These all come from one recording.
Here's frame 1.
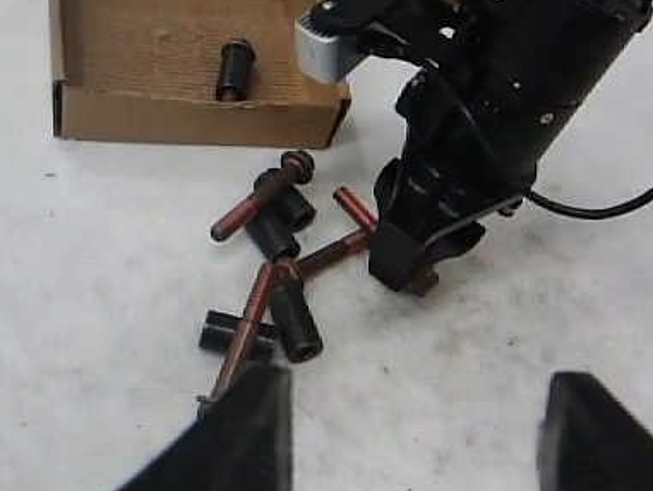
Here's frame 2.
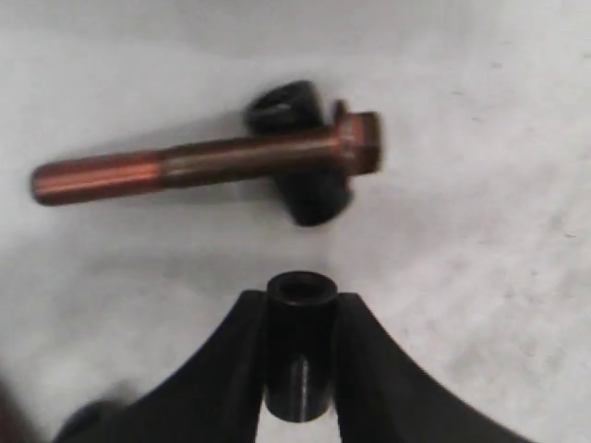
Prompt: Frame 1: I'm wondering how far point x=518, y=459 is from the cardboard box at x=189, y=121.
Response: 241 millimetres

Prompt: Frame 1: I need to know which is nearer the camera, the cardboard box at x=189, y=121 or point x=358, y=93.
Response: the cardboard box at x=189, y=121

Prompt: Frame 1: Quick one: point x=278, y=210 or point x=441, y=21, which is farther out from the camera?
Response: point x=278, y=210

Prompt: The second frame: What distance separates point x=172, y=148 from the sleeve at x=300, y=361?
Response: 57 millimetres

